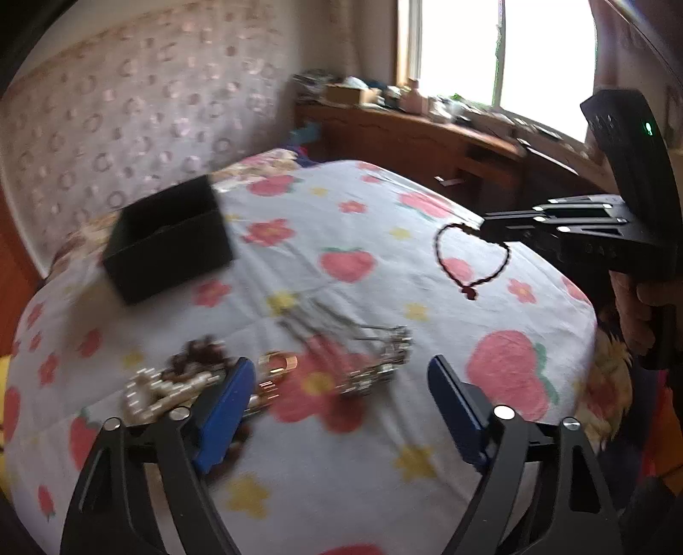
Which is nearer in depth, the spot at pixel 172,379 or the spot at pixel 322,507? The spot at pixel 322,507 is closer.
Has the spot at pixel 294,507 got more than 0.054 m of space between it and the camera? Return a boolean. True
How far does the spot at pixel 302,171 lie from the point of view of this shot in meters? I'd estimate 0.407 m.
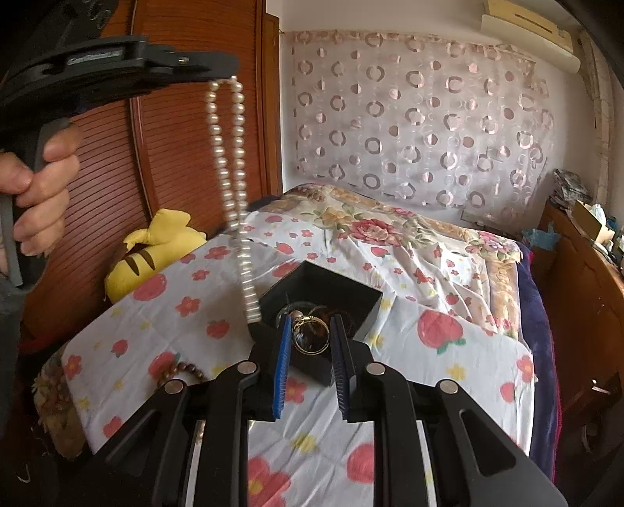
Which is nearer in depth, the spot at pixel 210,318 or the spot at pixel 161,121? The spot at pixel 210,318 is closer.
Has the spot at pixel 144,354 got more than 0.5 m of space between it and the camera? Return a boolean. False
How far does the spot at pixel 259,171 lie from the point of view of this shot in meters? I'd estimate 1.257 m.
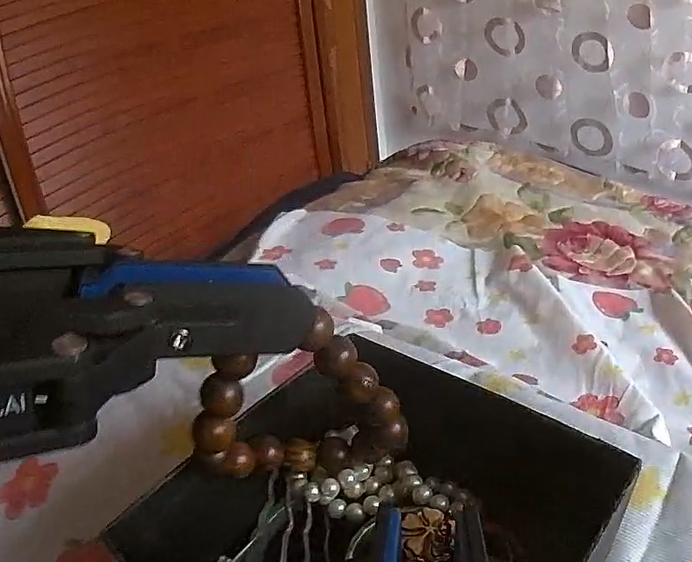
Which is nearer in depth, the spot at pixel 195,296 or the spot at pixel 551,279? The spot at pixel 195,296 is closer.
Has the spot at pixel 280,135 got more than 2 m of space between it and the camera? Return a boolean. False
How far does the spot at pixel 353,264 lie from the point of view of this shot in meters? I'd estimate 0.871 m.
